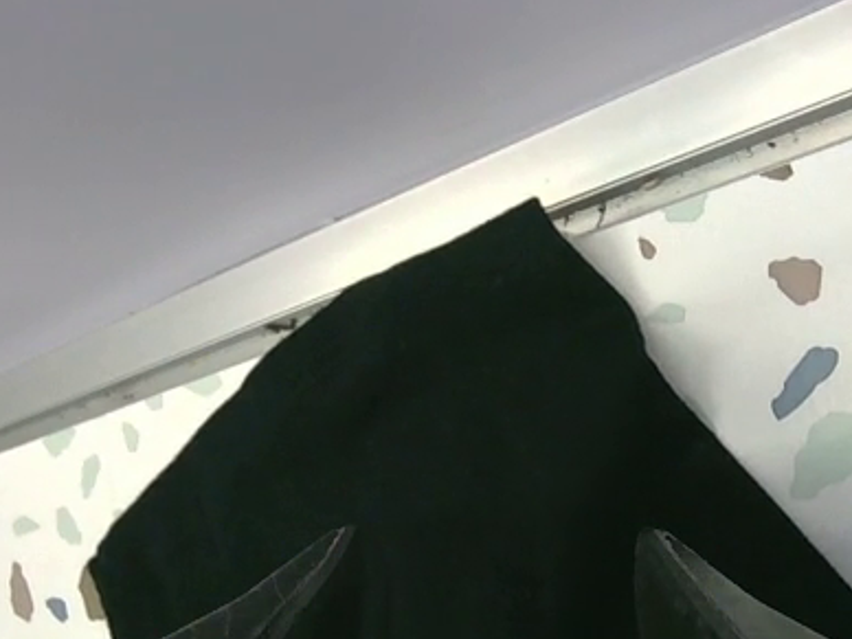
Reading the scene right to left like a line of text, which comes first, the back rail seen at (839,73) or the black sleeve seen at (444,370)? -> The back rail
To close the sideways distance to the back rail seen at (839,73), should the arm shift right or left as seen by the wrist camera? -> Right
